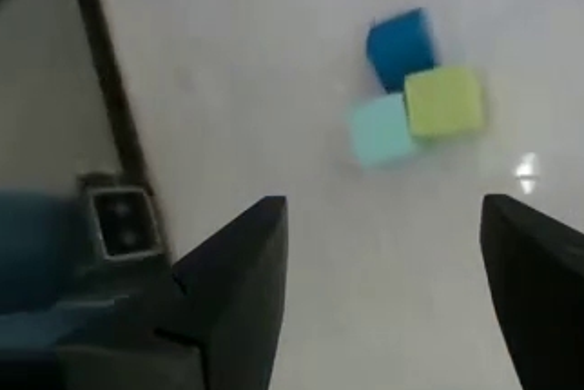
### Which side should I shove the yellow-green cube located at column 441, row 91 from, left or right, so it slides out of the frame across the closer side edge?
Left

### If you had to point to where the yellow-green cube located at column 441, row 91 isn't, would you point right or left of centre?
Left

